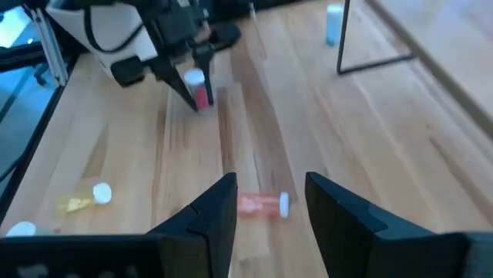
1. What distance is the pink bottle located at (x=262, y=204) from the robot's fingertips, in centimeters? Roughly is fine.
20 centimeters
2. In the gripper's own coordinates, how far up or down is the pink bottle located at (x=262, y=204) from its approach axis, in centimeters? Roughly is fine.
down: 12 centimeters
